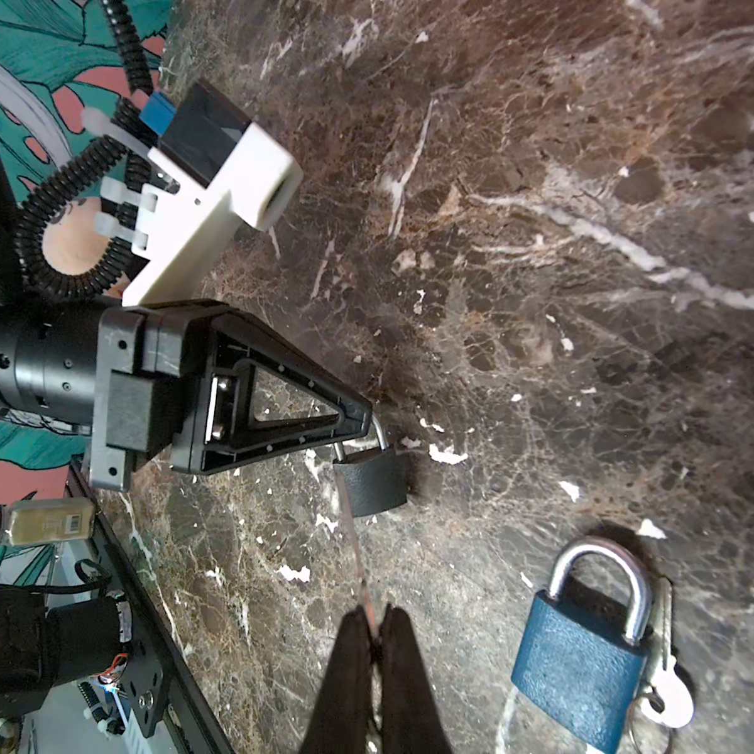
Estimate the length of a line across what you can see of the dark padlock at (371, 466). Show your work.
Physical span ≈ 3.1 cm
Edge pixels: (339, 481), (397, 456)
Apparent span = sqrt((397 - 339)^2 + (481 - 456)^2) = 63 px
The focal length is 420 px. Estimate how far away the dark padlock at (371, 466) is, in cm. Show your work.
Depth = focal length * physical span / apparent span = 420 * 3.1 / 63 = 20.7 cm
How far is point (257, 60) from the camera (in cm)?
37.0
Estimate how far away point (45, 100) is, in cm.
51.5
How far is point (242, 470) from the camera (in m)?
0.324
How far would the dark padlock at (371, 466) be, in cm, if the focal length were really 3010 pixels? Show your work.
Depth = focal length * physical span / apparent span = 3010 * 3.1 / 63 = 148.1 cm
